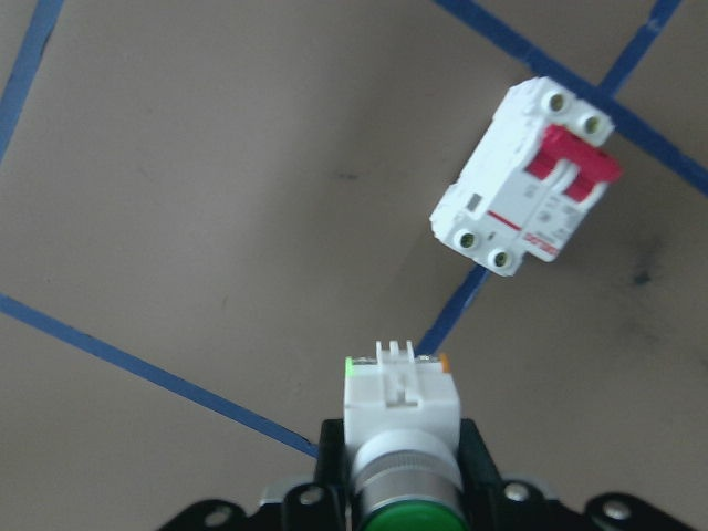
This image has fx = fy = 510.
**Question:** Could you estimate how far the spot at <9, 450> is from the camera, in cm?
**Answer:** The distance from the camera to the spot at <9, 450> is 28.9 centimetres.

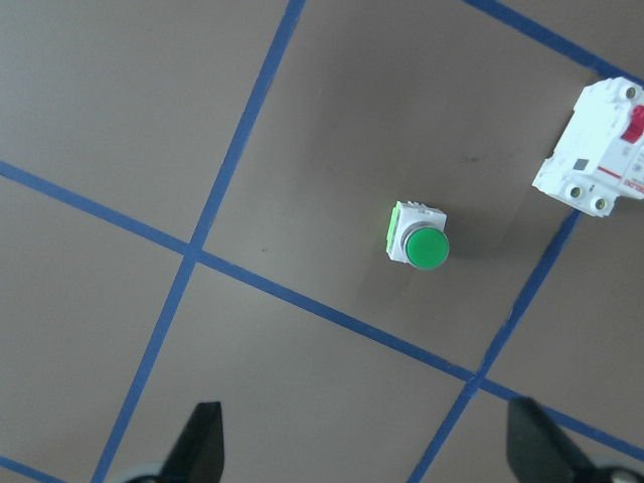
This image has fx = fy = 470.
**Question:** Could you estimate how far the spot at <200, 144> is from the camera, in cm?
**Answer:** The distance from the camera to the spot at <200, 144> is 33.3 centimetres.

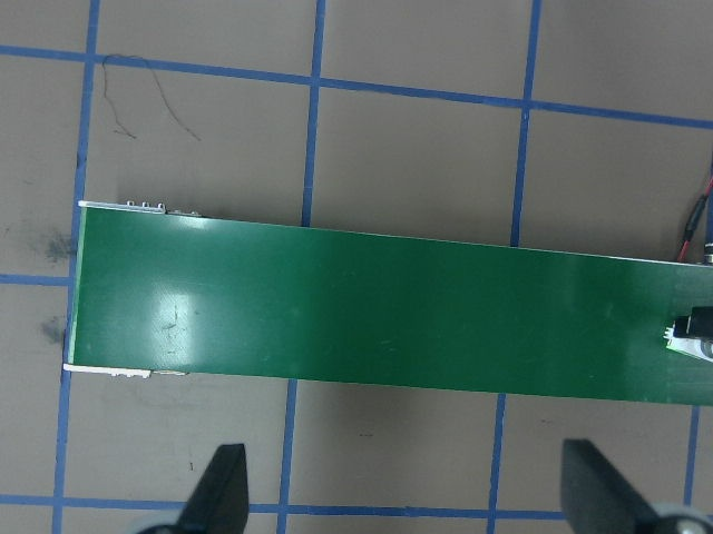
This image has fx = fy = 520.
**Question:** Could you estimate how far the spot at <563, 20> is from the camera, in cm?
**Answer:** The distance from the camera to the spot at <563, 20> is 60.1 centimetres.

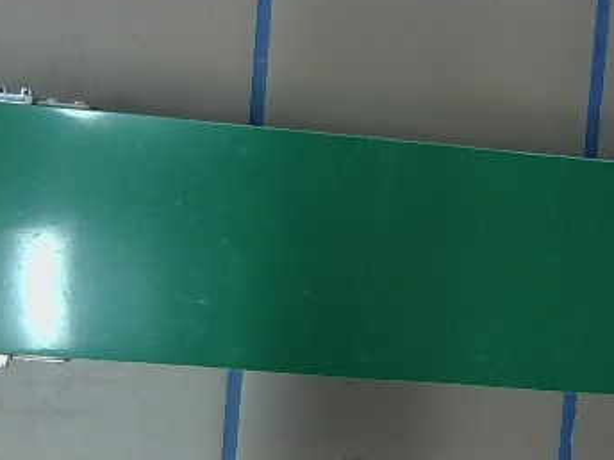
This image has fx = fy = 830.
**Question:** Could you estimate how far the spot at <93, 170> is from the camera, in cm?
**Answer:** The distance from the camera to the spot at <93, 170> is 49.8 centimetres.

